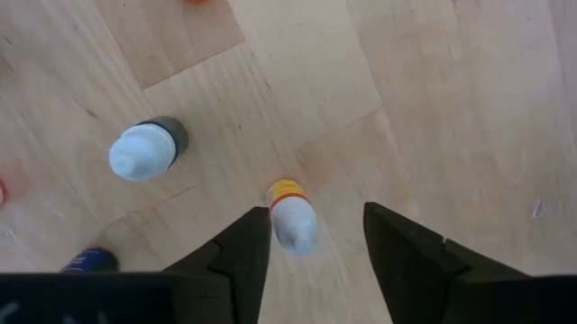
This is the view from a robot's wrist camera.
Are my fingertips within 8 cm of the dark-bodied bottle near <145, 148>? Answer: yes
